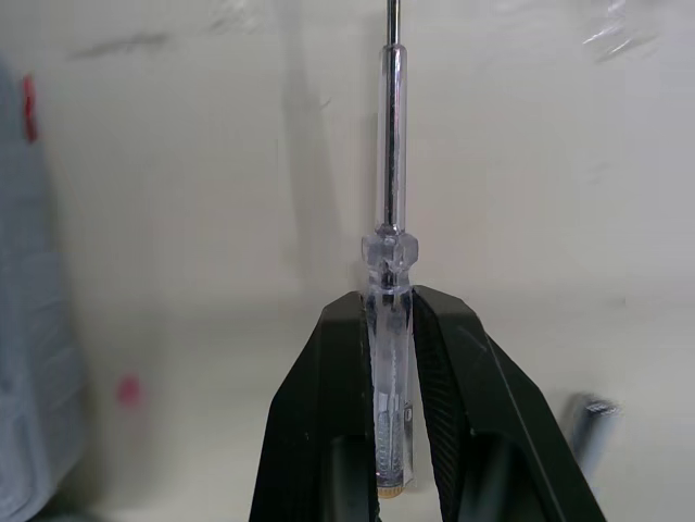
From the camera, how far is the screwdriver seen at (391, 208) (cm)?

The distance between the lens and the screwdriver seen at (391, 208) is 10.3 centimeters.

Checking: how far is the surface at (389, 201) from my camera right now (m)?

Along the camera's viewing axis, the surface at (389, 201) is 0.103 meters out.

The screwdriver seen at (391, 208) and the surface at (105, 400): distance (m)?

A straight line from the screwdriver seen at (391, 208) to the surface at (105, 400) would be 0.091 meters long.

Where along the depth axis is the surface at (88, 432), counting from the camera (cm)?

The surface at (88, 432) has a depth from the camera of 11.6 centimeters.

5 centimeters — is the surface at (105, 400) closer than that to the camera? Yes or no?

no

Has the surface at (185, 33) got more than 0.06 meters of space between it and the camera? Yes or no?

yes

